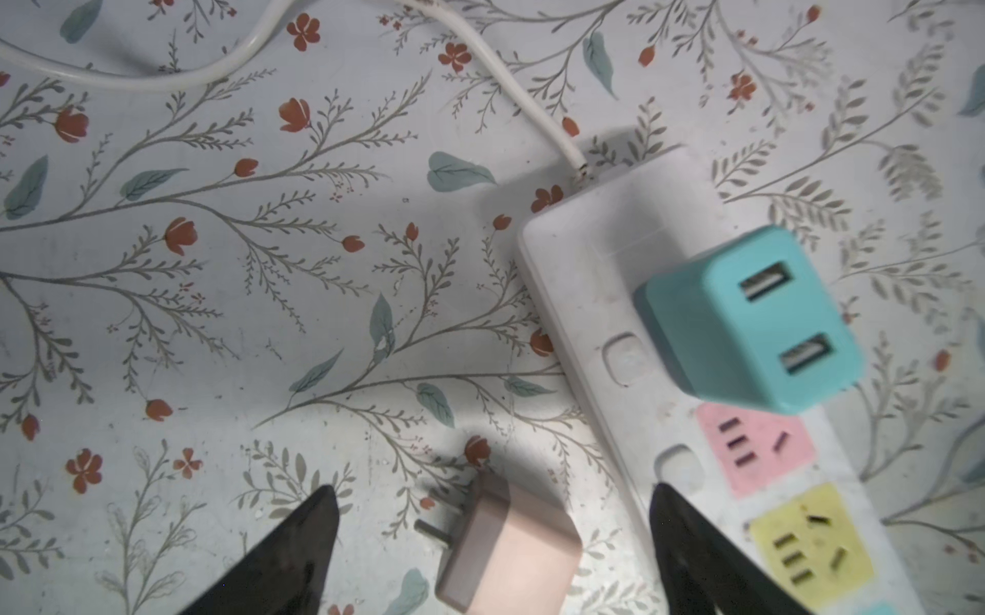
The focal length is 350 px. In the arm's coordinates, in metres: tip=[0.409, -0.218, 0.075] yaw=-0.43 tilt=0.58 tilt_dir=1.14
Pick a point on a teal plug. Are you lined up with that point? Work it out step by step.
Teal plug: pixel (750, 334)
Where the gripper would land: (490, 446)
Error right in the picture ≈ 0.062 m
Error up in the picture ≈ 0.043 m
Picture right, in the arm's axes = (cos(yaw), sin(yaw)) = (cos(-0.43), sin(-0.43)) = (0.909, -0.417)
Picture up, in the arm's axes = (-sin(yaw), cos(yaw)) = (0.417, 0.909)
Move = error right · picture right + error up · picture up = 0.062 · (0.909, -0.417) + 0.043 · (0.417, 0.909) = (0.074, 0.013) m
New position = tip + move = (0.409, -0.218) + (0.074, 0.013) = (0.483, -0.205) m
Length of the move = √(0.074² + 0.013²) = 0.075 m
Lined up (within 0.02 m)? 0.075 ≥ 0.02, so no
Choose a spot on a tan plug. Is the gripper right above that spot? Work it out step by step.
Tan plug: pixel (514, 541)
Where the gripper would land: (490, 446)
Error right in the picture ≈ 0.009 m
Error up in the picture ≈ -0.027 m
Picture right, in the arm's axes = (cos(yaw), sin(yaw)) = (cos(-0.43), sin(-0.43)) = (0.909, -0.417)
Picture up, in the arm's axes = (-sin(yaw), cos(yaw)) = (0.417, 0.909)
Move = error right · picture right + error up · picture up = 0.009 · (0.909, -0.417) + (-0.027) · (0.417, 0.909) = (-0.003, -0.028) m
New position = tip + move = (0.409, -0.218) + (-0.003, -0.028) = (0.406, -0.246) m
Length of the move = √((-0.003)² + (-0.028)²) = 0.028 m
Lined up (within 0.02 m)? 0.028 ≥ 0.02, so no
